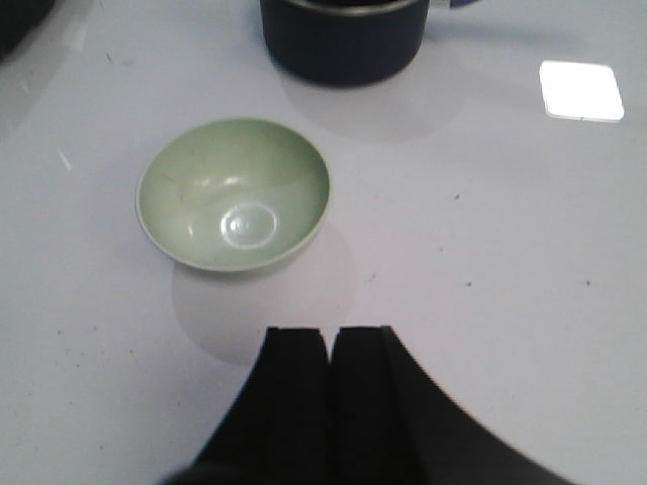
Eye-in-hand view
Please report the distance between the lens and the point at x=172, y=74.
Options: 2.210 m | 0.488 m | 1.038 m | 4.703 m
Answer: 0.488 m
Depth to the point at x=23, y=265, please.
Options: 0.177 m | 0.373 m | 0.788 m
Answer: 0.373 m
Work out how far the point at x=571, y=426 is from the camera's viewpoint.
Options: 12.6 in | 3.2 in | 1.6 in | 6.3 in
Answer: 12.6 in
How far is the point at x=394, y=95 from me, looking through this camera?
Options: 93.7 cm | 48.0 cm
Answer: 48.0 cm
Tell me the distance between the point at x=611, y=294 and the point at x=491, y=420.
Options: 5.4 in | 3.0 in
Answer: 5.4 in
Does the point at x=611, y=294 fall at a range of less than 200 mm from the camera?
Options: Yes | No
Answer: No
